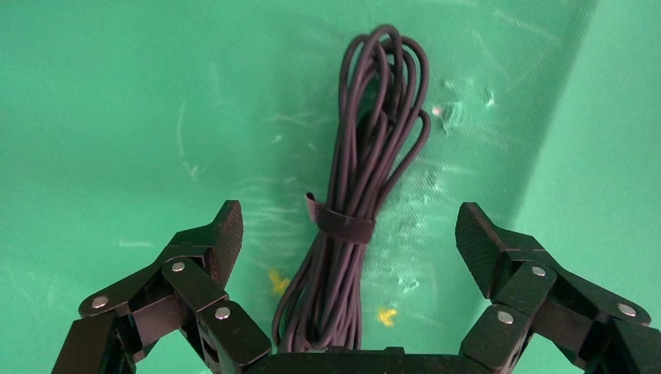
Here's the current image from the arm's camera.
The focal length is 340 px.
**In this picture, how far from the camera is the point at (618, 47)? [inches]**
approximately 6 in

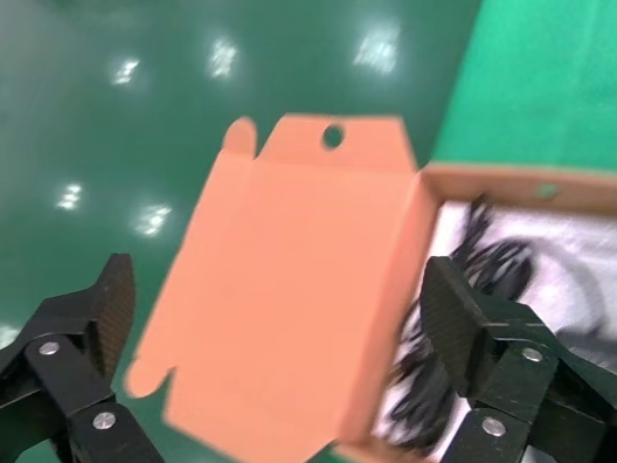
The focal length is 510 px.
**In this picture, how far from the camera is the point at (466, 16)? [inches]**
approximately 20 in

